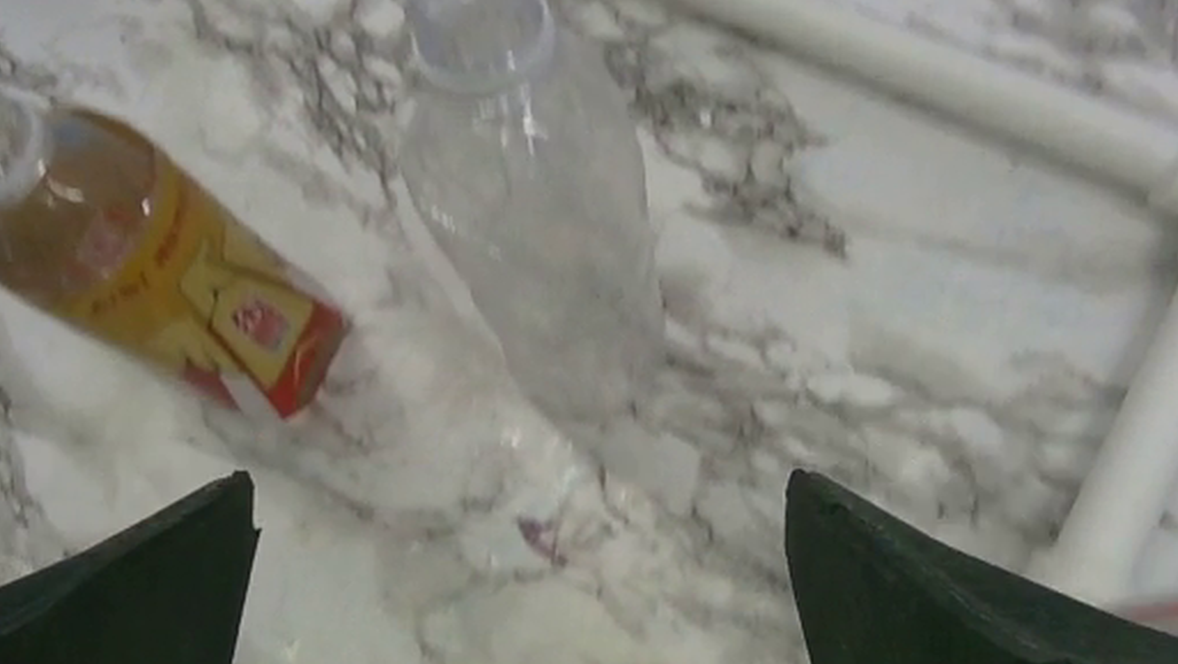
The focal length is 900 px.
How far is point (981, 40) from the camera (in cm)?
39.3
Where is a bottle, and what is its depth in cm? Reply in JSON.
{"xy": [93, 228], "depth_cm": 25.3}
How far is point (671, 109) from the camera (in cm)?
40.7
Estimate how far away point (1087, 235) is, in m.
0.359
